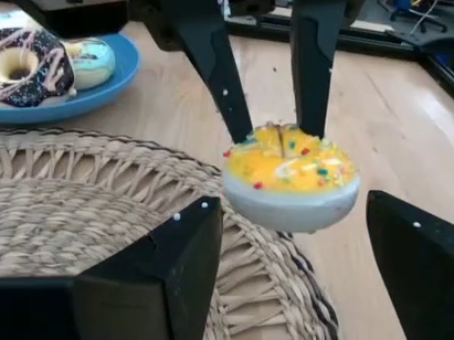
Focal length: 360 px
Please report the distance between the lens and the chocolate-iced donut at pixel (12, 68). Report lengths in centimetres. Format: JSON
Answer: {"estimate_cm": 28.8}
Please state the horizontal and vertical adjustment that aligns the gripper's axis with the chocolate-iced donut at pixel (12, 68). Report lengths in centimetres. Format: JSON Use signs: + is right and down.
Answer: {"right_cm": -21.5, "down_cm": -1.4}
